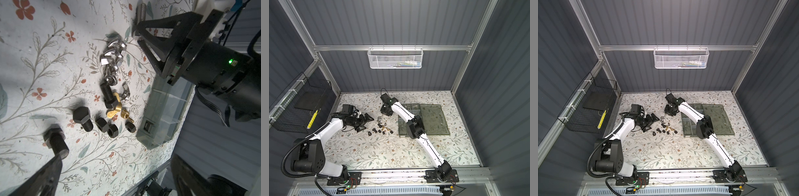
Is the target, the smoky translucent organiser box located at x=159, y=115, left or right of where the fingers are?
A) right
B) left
A
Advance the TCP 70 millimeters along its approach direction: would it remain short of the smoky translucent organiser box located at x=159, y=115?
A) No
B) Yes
B
